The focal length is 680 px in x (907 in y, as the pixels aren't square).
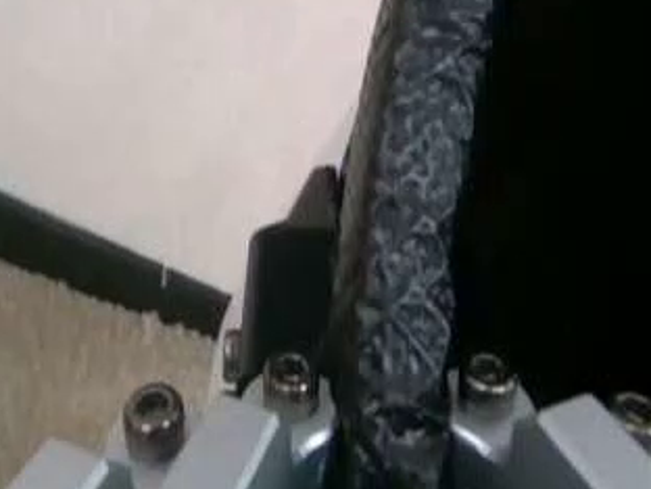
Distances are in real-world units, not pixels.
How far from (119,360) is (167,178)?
145mm

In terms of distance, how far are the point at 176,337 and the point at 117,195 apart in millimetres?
161

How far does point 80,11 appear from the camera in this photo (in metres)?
0.480

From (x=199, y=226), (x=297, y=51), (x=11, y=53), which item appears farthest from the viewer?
(x=199, y=226)

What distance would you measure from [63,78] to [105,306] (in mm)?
206

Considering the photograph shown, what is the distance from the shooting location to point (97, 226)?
24.11 inches

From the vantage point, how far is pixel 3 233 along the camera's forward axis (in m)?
0.572

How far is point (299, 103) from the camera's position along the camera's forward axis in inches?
23.54

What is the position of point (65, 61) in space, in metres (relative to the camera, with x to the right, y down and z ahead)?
(-0.198, -0.105, 0.501)

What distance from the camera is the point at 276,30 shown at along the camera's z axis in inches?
21.41

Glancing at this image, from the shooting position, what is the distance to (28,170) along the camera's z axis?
0.551m

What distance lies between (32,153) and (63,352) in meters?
0.140

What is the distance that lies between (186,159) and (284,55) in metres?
0.115

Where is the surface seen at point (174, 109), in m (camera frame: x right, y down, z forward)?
(-0.127, -0.085, 0.560)

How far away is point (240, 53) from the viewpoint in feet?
1.792

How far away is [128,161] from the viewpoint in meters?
0.578

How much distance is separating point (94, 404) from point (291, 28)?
30.3 cm

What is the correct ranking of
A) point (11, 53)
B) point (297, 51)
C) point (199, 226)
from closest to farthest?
point (11, 53) → point (297, 51) → point (199, 226)

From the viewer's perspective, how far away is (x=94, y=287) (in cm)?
64.4

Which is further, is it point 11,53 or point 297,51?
point 297,51

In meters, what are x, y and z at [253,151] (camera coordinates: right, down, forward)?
(-0.066, -0.064, 0.616)
